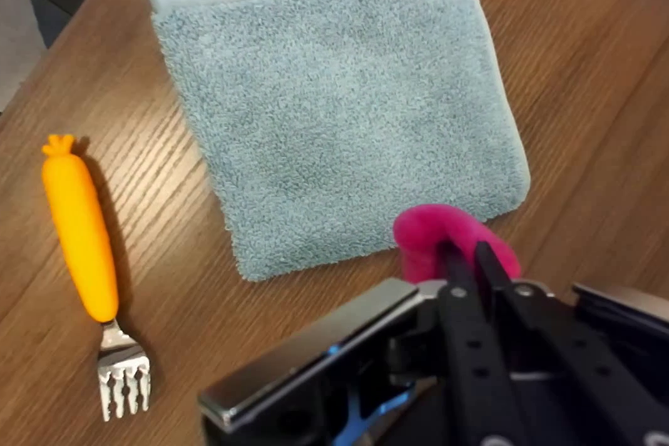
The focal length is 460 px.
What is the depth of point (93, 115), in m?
0.246
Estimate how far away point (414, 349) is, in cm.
12.2
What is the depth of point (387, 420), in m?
0.115
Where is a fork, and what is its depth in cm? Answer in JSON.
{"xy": [78, 233], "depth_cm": 23.7}
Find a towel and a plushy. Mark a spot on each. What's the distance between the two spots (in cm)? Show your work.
Towel: at (347, 132), depth ≈ 24.3 cm
Plushy: at (425, 230), depth ≈ 18.3 cm
Gap across the image ≈ 6.3 cm
Depth gap = 24.3 - 18.3 = 6.0 cm
Distance = √(gap across the image² + depth gap²) = √(6.3² + 6.0²) = 8.7 cm
